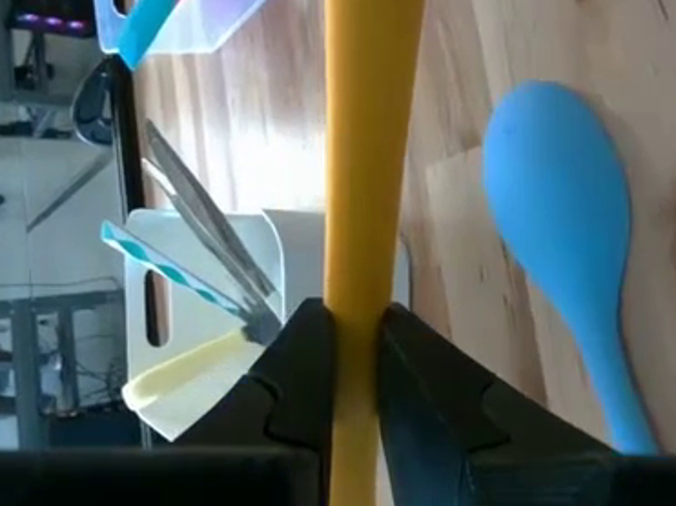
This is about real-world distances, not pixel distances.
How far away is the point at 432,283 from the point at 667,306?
106 mm

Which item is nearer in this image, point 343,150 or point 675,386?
point 343,150

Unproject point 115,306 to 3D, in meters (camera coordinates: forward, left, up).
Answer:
(3.183, 1.230, -0.296)

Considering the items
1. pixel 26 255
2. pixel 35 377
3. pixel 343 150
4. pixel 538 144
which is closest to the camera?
pixel 343 150

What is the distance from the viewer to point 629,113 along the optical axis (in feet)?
0.700

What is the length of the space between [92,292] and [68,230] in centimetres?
66.8

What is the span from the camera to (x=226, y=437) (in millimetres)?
61

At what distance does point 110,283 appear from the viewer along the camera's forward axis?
10.695 feet

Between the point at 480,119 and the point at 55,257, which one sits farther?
the point at 55,257

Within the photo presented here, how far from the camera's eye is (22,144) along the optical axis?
3.584m

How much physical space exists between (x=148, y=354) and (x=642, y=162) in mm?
320

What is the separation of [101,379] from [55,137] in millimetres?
1639

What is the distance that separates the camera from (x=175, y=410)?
1.206ft

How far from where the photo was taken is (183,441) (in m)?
0.061

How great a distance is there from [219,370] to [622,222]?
0.235 meters

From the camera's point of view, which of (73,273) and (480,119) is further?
(73,273)

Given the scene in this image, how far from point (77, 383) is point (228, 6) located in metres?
3.008

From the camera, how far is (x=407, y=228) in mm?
301

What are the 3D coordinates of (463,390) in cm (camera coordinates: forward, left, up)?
(7.3, -1.5, -1.7)

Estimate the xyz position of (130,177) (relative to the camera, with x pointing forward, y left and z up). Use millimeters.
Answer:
(577, 209, 76)

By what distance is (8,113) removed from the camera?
3.398 m

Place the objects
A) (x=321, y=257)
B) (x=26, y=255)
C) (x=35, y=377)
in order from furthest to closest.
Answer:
1. (x=26, y=255)
2. (x=35, y=377)
3. (x=321, y=257)

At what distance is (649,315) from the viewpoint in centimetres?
21.2
